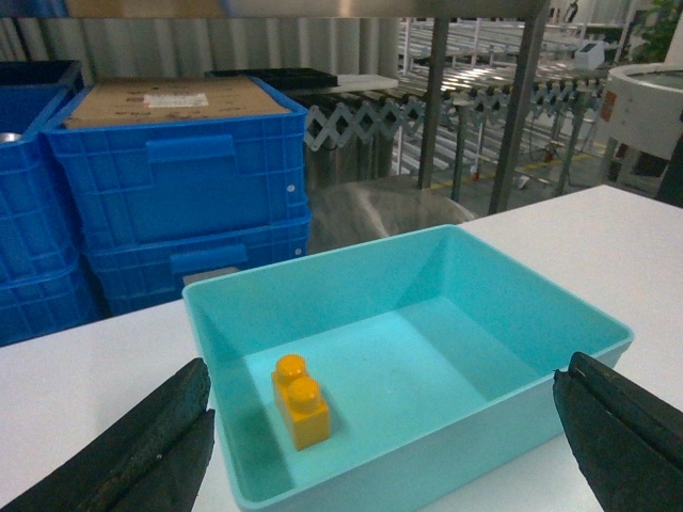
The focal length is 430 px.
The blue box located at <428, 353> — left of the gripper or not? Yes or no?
No.
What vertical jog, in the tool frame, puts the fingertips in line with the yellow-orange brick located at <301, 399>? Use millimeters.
Shift 197 millimeters down.
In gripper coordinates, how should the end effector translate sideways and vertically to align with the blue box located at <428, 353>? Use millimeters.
The gripper should go 77 millimeters right and 256 millimeters down.
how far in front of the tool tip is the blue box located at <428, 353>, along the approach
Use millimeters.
Still 288 millimeters.
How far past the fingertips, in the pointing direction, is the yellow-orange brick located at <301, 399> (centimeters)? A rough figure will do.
17 centimeters.
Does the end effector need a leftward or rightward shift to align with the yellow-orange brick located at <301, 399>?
For the yellow-orange brick located at <301, 399>, it's left.
